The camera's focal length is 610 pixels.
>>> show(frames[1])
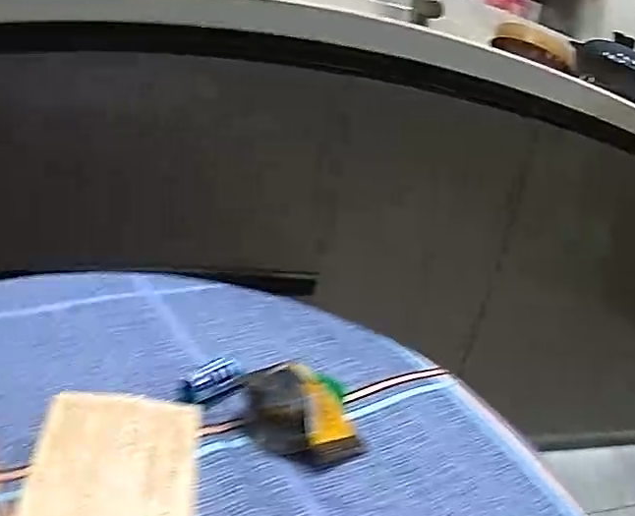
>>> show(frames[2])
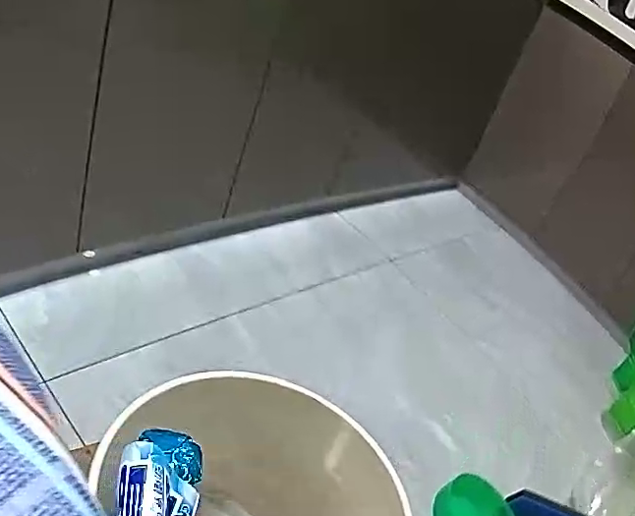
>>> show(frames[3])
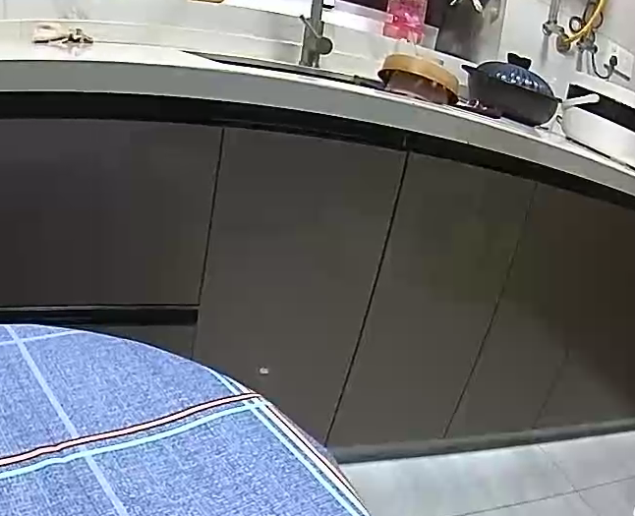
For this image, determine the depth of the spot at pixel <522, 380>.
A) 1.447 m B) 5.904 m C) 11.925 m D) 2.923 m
A) 1.447 m
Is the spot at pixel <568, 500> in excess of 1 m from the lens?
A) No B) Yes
B) Yes
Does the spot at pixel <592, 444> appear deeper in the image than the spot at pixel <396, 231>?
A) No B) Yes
B) Yes
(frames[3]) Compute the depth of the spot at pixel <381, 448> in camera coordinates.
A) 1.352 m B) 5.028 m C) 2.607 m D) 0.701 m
A) 1.352 m
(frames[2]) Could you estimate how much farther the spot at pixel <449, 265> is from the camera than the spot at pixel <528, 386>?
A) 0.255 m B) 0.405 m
A) 0.255 m
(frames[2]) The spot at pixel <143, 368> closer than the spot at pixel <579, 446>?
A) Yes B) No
A) Yes
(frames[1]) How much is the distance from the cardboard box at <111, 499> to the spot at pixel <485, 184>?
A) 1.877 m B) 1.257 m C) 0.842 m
C) 0.842 m
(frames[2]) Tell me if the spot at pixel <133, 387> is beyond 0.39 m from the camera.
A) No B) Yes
B) Yes
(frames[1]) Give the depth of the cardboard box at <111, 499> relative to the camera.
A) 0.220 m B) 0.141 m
A) 0.220 m
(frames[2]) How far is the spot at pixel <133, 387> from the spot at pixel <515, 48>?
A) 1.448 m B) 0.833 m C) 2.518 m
A) 1.448 m
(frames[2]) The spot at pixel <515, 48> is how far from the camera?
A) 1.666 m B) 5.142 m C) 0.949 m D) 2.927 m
A) 1.666 m
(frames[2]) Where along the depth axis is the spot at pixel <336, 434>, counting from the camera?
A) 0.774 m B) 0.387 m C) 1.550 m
B) 0.387 m
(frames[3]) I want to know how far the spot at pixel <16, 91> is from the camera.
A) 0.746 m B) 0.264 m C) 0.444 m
A) 0.746 m
